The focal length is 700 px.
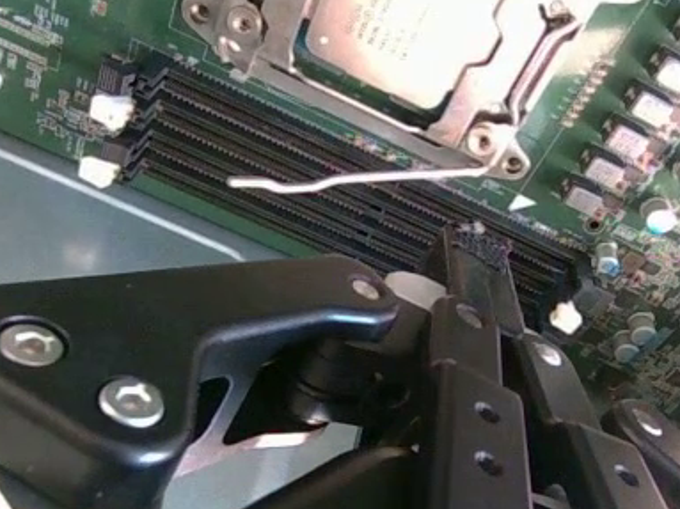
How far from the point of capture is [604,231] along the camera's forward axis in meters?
0.209

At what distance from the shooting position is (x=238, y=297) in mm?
100

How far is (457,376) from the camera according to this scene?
0.318 ft

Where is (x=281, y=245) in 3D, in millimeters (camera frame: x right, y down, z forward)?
(-18, -3, 233)

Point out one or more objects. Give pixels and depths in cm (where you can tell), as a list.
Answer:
- cpu cover [551,46]: 17.6 cm
- thin wire locking lever [357,176]

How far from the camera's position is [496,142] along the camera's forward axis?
192 mm

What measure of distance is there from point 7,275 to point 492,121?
0.134 m

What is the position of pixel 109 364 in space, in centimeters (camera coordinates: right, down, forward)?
(-2.5, 1.2, 7.9)

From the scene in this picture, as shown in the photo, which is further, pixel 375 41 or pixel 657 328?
pixel 657 328

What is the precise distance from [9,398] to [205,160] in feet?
0.502

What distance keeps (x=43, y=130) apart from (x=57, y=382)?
17.0 cm

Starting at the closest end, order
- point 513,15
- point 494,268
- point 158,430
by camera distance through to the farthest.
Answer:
point 158,430 < point 494,268 < point 513,15

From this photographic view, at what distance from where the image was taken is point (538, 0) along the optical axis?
16.9 centimetres

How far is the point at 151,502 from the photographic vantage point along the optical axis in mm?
74

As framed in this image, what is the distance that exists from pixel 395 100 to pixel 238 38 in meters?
0.044

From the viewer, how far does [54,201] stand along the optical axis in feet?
0.716

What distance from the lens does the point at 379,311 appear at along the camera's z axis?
110mm

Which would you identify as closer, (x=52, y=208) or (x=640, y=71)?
(x=640, y=71)
